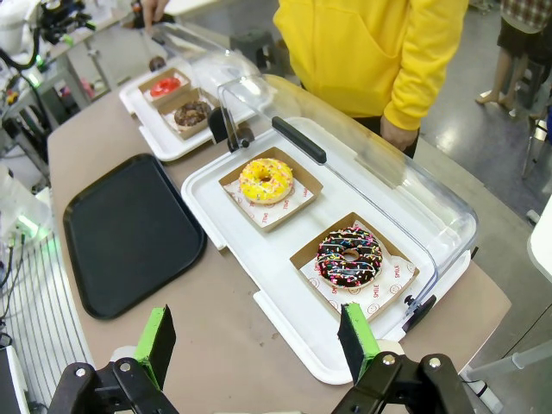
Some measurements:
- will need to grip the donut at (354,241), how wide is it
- 0.09 meters.
